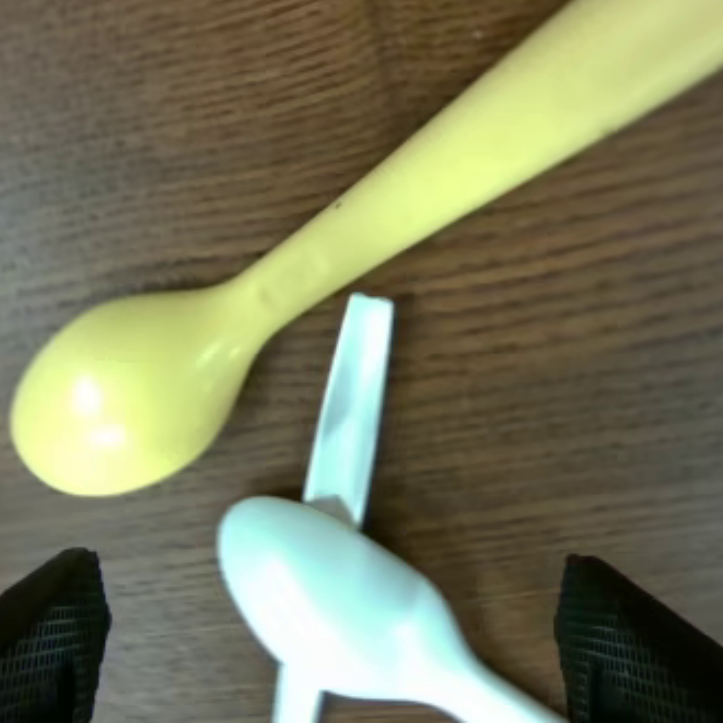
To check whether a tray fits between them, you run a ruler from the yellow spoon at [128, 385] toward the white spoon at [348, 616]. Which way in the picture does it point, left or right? Right.
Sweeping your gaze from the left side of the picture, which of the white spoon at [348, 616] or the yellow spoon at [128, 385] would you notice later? The white spoon.
